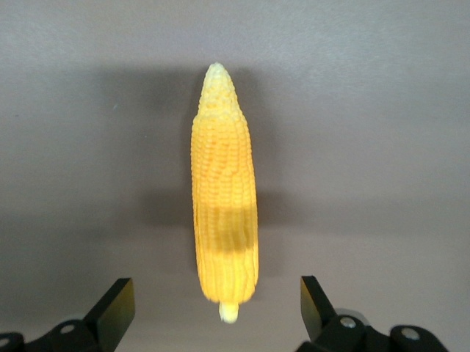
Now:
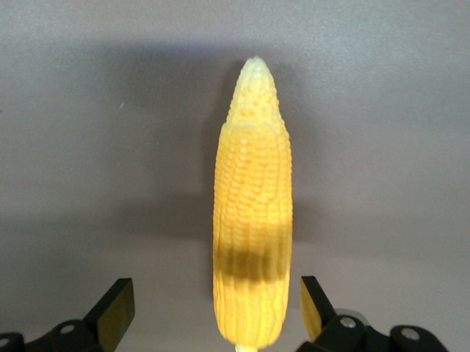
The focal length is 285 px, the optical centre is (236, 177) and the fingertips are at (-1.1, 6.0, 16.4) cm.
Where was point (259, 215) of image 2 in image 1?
[226, 186]
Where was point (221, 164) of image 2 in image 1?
[194, 147]
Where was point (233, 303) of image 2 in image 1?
[211, 264]
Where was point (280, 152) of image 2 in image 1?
[239, 134]
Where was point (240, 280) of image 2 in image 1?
[215, 242]
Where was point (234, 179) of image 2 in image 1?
[204, 158]
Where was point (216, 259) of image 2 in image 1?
[196, 228]
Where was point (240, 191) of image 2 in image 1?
[209, 167]
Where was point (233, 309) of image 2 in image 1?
[212, 270]
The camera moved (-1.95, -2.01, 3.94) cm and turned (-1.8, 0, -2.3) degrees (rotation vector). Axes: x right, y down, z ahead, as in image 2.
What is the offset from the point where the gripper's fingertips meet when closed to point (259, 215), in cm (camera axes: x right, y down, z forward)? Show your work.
Match in image 1: (226, 186)
Lens distortion: small
With the camera's turn undone = (226, 186) rotated by (1.8, 0, 2.3) degrees = (226, 177)
Parallax in y = 177 − 215 = -38 px
Pixels from centre = 177 − 177 = 0 px
Depth = (focal length × move down − pixels from centre × move ahead) / parallax = (285 × (-2.01) − 0 × 3.94) / (-38) = (-572.85 − 0) / (-38) = -572.85 / (-38) = 15.1 cm
Right of the camera = (x − centre x) × depth / focal length = (259 − 236) × 15.1 / 285 = 1.2 cm
Down from the camera = (y − centre y) × depth / focal length = (215 − 177) × 15.1 / 285 = 2.0 cm
From the fingertips = (right, down, depth) − fingertips = (1.2, 2.0, 15.1) − (-1.1, 6.0, 16.4) = (2.3, -4.0, -1.3) cm
Between the fingers? no
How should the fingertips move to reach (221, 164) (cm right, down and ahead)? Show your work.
Match in image 1: (194, 147)
Lens distortion: small
With the camera's turn undone = (194, 147) rotated by (1.8, 0, 2.3) degrees = (195, 136)
Parallax in y = 136 − 164 = -28 px
Pixels from centre = 136 − 177 = -41 px
Depth = (focal length × move down − pixels from centre × move ahead) / parallax = (285 × (-2.01) − (-41) × 3.94) / (-28) = (-572.85 − (-161.54)) / (-28) = -411.31 / (-28) = 14.7 cm
Right of the camera = (x − centre x) × depth / focal length = (221 − 236) × 14.7 / 285 = -0.8 cm
Down from the camera = (y − centre y) × depth / focal length = (164 − 177) × 14.7 / 285 = -0.7 cm
From the fingertips = (right, down, depth) − fingertips = (-0.8, -0.7, 14.7) − (-1.1, 6.0, 16.4) = (0.3, -6.7, -1.7) cm
Between the fingers? no
